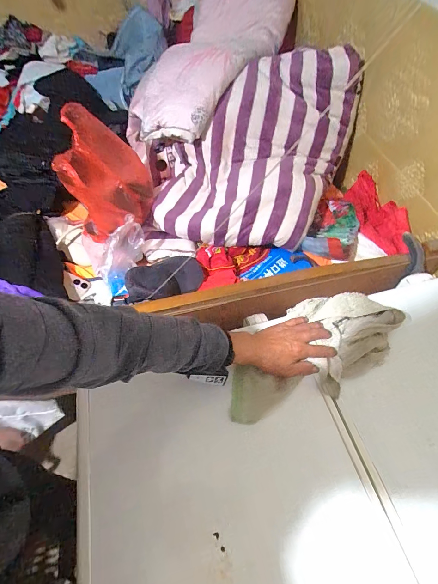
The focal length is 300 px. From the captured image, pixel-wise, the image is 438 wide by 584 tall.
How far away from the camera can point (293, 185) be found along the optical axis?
1.01 metres

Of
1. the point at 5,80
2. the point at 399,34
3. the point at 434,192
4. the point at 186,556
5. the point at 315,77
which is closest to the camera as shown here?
the point at 186,556

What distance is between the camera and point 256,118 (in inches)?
42.76

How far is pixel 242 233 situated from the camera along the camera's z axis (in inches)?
37.40

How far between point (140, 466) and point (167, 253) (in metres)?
0.62

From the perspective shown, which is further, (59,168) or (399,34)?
(399,34)

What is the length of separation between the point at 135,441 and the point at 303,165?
0.98m

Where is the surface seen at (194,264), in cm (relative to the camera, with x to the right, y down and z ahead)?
(-8.5, -9.3, 103.9)

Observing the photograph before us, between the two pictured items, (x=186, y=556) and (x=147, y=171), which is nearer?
(x=186, y=556)

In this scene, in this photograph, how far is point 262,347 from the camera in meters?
0.51

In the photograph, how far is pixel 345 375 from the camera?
539 mm

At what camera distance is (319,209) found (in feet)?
3.77

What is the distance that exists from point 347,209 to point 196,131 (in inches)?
23.11

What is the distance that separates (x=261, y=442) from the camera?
72.6 cm

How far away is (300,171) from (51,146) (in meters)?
0.96

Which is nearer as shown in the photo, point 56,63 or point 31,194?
point 31,194

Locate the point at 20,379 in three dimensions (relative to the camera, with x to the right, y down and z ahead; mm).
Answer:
(-168, 74, 256)

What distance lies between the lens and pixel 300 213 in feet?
3.10

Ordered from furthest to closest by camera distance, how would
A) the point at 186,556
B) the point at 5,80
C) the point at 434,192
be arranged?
the point at 5,80 → the point at 434,192 → the point at 186,556

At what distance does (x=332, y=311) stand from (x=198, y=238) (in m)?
0.56

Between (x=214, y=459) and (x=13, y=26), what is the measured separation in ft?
7.01

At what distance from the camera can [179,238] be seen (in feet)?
3.35

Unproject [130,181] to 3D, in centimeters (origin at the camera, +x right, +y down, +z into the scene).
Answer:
(-28.6, -35.8, 98.3)
